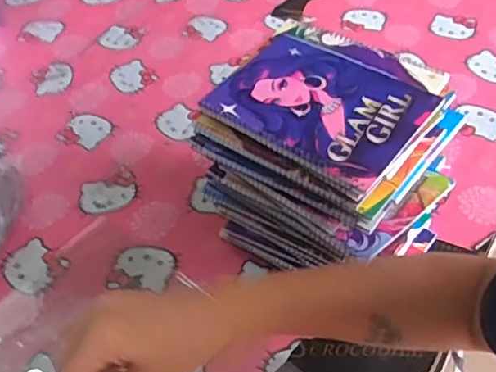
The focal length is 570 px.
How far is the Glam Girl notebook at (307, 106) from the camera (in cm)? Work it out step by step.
Endpoints: (246, 62), (406, 153)
Actual span ~ 18.2 cm
Apparent span = sqrt((406 - 246)**2 + (153 - 62)**2) = 184 px
Depth = focal length * actual span / apparent span = 570 * 18.2 / 184 = 56.4 cm
